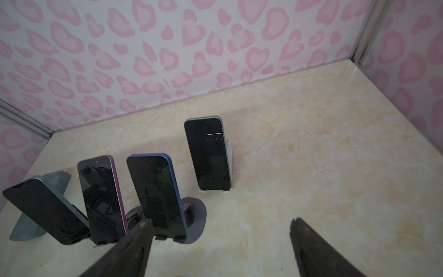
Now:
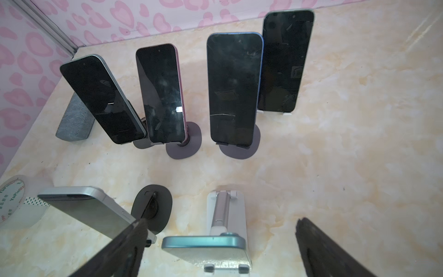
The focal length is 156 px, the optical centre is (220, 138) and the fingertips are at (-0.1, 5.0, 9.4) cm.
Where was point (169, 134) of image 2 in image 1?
[110, 235]
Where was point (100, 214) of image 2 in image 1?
out of view
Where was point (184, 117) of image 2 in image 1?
[124, 215]
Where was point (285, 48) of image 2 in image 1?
[203, 145]
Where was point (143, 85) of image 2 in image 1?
[84, 194]
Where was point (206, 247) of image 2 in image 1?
out of view
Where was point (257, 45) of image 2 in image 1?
[164, 163]
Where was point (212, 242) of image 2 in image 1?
out of view
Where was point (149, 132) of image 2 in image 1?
[92, 234]
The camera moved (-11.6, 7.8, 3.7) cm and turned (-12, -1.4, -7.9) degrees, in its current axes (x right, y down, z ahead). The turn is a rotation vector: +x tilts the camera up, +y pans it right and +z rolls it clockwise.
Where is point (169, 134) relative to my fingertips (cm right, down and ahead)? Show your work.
Same point in image 1: (110, 235)
Lens distortion: small
Corrected for the turn = (110, 235) rotated by (12, 1.4, 7.9) degrees = (116, 180)
Parallax in x = 116 - 169 = -53 px
Pixels from centre = 116 - 220 = -104 px
Depth = (focal length · move right - pixels from centre · move ahead) / parallax = (156 · (-11.6) - (-104) · 3.7) / (-53) = (-1809.6 - (-384.8)) / (-53) = -1424.8 / (-53) = 26.9 cm
Right of the camera = (x - centre x) · depth / focal length = (169 - 220) · 26.9 / 156 = -8.8 cm
Down from the camera = (y - centre y) · depth / focal length = (134 - 138) · 26.9 / 156 = -0.7 cm
Offset = (right, down, depth) - fingertips = (-8.8, -0.7, 26.9) - (-0.1, 5.0, 9.4) = (-8.7, -5.7, 17.5) cm
Between the fingers? no
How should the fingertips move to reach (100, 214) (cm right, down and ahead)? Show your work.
Same point in image 1: out of view, so can't triangulate
Estimated depth ≈ 17.7 cm
Right of the camera ≈ -13.6 cm
Down from the camera ≈ 8.0 cm
Offset = (right, down, depth) - fingertips = (-13.6, 8.0, 17.7) - (-0.1, 5.0, 9.4) = (-13.5, 3.0, 8.3) cm
Between the fingers? no
